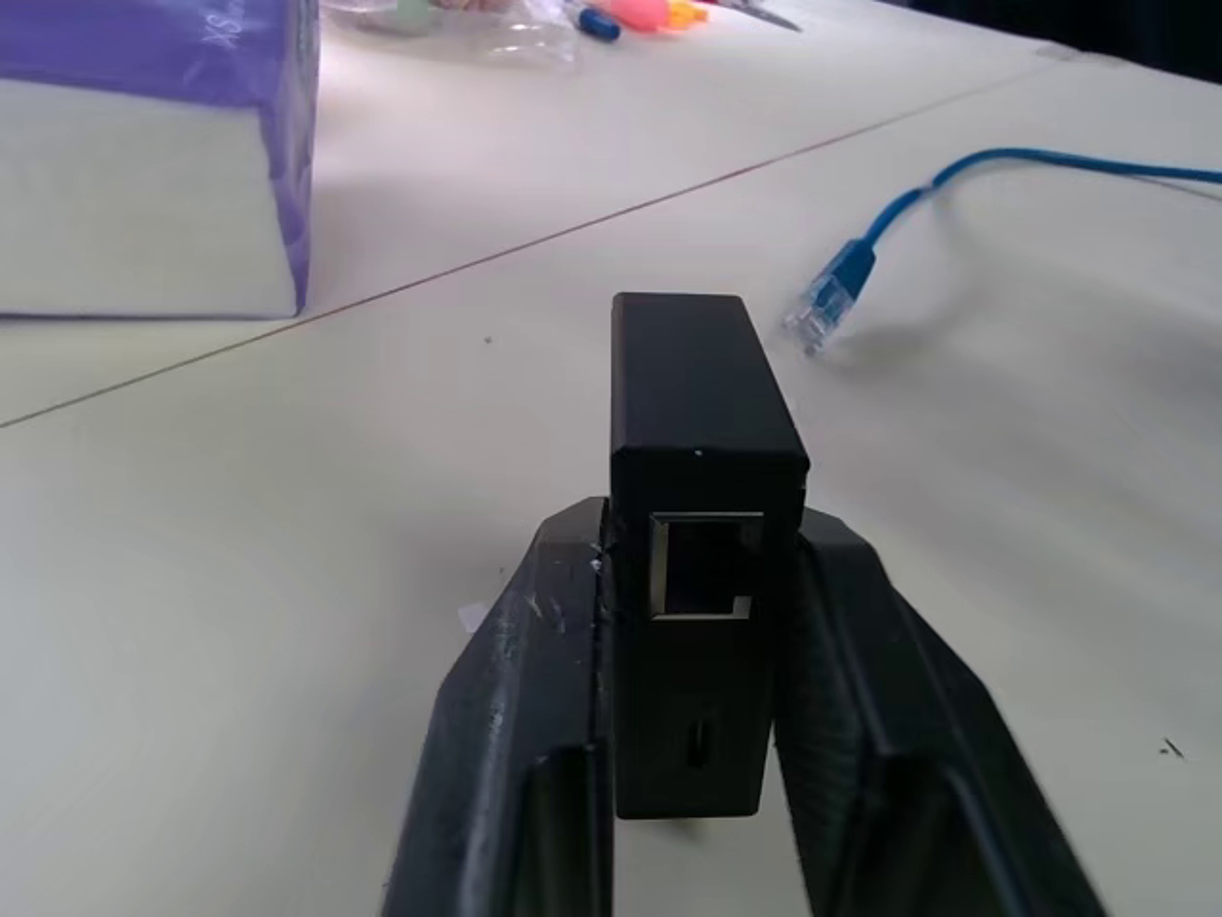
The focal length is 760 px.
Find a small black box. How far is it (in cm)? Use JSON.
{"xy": [711, 467], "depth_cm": 7.5}
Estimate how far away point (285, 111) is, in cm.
16.1
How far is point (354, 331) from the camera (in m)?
0.190
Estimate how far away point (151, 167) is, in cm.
15.9
